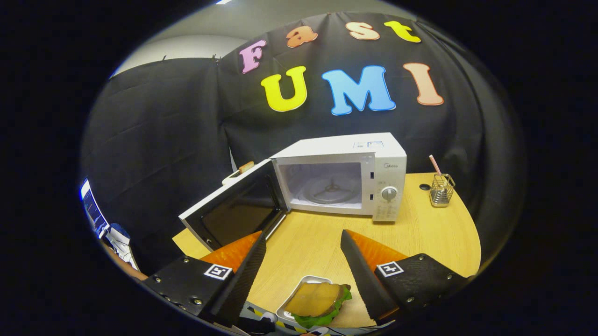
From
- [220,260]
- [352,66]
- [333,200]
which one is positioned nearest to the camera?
[220,260]

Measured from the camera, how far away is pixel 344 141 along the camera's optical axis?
20.02 inches

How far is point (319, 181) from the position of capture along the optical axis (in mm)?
641

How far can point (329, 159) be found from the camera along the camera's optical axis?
404 mm

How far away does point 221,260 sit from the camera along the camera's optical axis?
0.263ft

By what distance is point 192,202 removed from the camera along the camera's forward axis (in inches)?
33.23

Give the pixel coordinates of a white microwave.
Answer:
(348, 179)

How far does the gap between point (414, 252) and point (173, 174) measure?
48.62 inches

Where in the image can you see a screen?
[94, 209]

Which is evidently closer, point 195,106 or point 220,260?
point 220,260

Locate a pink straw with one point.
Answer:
(434,164)

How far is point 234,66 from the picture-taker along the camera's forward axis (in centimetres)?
84.9

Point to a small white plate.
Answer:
(286, 315)

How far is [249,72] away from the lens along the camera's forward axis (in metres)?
0.834

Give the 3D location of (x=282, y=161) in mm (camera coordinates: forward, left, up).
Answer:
(463, 60, 43)

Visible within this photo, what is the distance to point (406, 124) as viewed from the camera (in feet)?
1.992

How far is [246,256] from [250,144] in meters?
1.079

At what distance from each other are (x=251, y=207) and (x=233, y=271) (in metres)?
0.351

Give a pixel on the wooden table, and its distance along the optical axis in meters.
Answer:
(420, 237), 0.287 meters

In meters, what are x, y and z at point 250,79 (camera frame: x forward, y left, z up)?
(0.853, 0.378, 0.787)

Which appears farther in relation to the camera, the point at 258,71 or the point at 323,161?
the point at 258,71

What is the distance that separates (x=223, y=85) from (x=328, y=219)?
135.1cm
